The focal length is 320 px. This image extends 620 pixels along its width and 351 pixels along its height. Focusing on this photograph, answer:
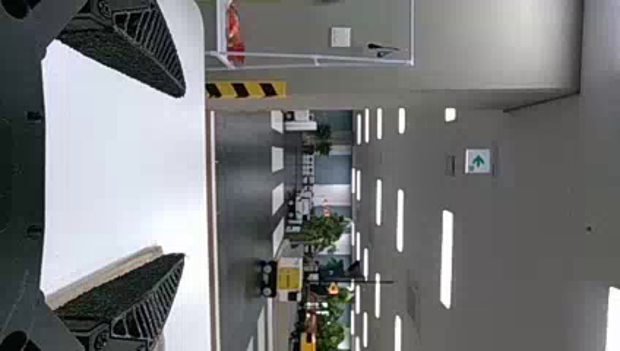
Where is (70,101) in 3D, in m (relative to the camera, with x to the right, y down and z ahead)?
(-0.237, -0.072, 0.310)

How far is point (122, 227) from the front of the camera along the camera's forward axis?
0.380 meters

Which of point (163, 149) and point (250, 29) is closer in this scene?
point (163, 149)

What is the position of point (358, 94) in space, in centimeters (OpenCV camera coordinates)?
(33.0, -54.0, 214.1)

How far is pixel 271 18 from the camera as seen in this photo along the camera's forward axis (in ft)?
6.804

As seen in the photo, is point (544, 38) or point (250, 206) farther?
point (250, 206)

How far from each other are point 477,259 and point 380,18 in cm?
265.6

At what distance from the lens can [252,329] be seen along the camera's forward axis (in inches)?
188.28

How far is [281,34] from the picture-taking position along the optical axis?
207.6 cm

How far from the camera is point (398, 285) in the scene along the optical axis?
666.6 cm

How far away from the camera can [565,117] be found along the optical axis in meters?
2.135

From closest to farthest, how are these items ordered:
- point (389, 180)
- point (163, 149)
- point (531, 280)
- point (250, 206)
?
point (163, 149), point (531, 280), point (250, 206), point (389, 180)

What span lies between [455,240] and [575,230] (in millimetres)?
1900

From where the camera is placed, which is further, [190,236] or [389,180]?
[389,180]

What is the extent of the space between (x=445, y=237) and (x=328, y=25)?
3206 millimetres

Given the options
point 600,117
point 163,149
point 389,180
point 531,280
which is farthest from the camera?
point 389,180

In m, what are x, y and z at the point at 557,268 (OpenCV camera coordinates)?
(1.749, 0.666, 2.213)

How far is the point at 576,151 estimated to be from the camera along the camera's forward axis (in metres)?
2.044

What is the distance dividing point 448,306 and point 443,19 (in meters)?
3.495

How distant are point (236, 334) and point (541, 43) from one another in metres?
4.221

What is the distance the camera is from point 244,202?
14.606ft

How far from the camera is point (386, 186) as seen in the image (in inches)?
310.24

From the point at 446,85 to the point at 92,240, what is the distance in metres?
2.134
